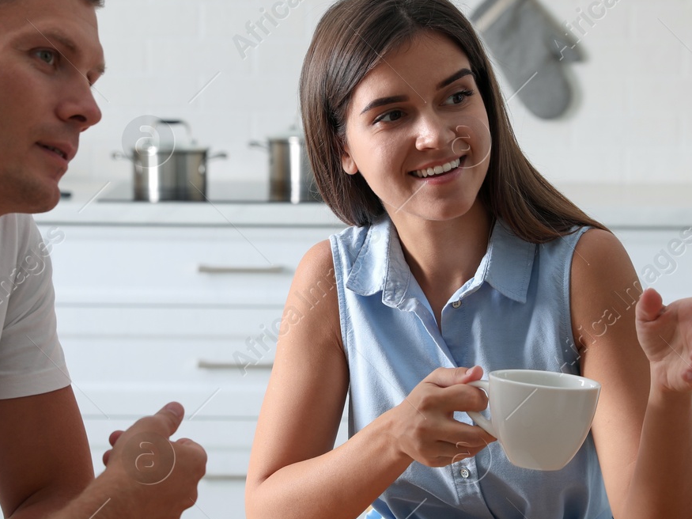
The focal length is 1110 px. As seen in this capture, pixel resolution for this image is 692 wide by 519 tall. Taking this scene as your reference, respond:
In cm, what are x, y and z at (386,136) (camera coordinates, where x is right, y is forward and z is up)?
(5, 146, 16)

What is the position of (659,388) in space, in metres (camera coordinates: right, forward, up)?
(0.31, 1.13, -0.13)

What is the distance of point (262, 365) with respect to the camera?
2.67 m

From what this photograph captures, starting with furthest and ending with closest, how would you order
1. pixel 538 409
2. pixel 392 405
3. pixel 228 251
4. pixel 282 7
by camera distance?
1. pixel 282 7
2. pixel 228 251
3. pixel 392 405
4. pixel 538 409

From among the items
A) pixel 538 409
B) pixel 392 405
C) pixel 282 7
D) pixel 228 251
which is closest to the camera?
pixel 538 409

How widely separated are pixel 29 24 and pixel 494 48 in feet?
7.56

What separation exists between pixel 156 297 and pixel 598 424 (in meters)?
1.53

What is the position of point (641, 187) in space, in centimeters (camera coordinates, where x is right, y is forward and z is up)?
(86, 327, 21)

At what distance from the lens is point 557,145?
3.33 m

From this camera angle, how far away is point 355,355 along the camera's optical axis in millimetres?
1447

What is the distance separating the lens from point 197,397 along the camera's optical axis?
2680mm

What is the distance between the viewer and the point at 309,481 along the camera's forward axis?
4.05ft

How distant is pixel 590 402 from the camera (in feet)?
3.11

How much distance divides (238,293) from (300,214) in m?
0.24

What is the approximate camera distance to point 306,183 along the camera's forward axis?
2.82 meters

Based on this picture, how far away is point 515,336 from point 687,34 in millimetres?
2149

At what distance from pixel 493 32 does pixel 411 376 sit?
2.03 meters

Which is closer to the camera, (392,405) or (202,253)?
(392,405)

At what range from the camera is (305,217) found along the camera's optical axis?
263 cm

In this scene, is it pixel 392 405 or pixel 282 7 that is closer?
pixel 392 405

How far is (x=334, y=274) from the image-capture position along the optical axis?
150 cm

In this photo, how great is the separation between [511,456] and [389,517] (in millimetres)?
484

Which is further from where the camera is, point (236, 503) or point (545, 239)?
point (236, 503)
